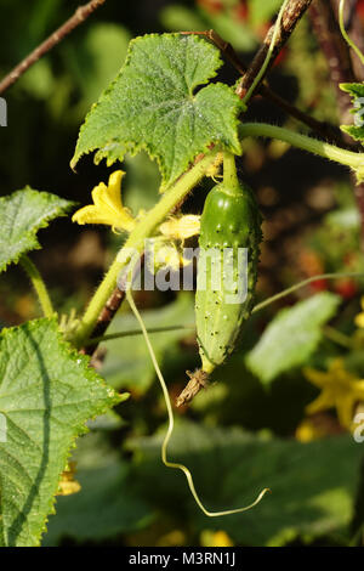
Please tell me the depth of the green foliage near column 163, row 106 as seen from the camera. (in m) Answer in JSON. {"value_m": 0.422}
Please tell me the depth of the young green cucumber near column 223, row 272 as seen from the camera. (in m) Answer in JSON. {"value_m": 0.439}
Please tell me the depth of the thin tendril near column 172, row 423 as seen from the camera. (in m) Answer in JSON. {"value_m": 0.455}
